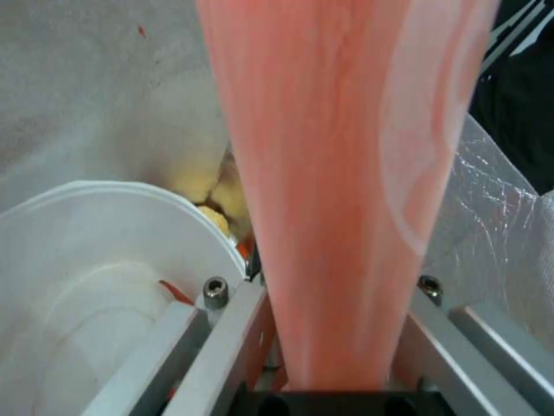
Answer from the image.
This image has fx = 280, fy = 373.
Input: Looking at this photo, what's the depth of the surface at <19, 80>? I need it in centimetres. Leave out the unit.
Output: 18.3
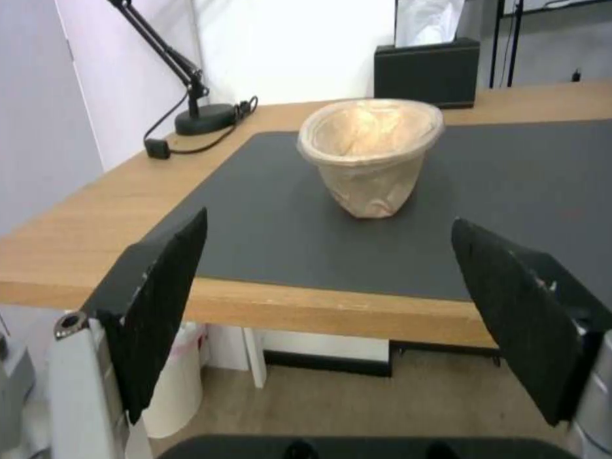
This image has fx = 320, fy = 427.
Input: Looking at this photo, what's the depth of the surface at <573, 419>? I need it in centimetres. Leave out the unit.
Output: 7.7
